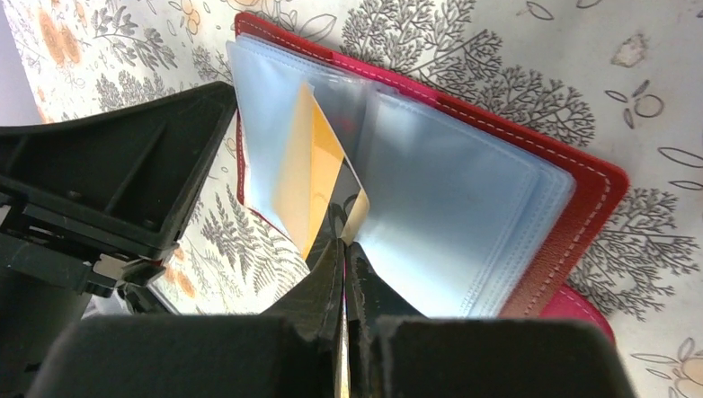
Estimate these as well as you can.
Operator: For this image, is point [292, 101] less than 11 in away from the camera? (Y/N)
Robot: Y
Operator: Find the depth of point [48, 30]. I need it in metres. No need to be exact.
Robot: 0.33 m
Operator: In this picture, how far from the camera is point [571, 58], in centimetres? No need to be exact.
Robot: 10 cm
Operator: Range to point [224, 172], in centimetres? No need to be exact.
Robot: 23 cm
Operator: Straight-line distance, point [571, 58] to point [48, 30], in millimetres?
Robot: 407 mm
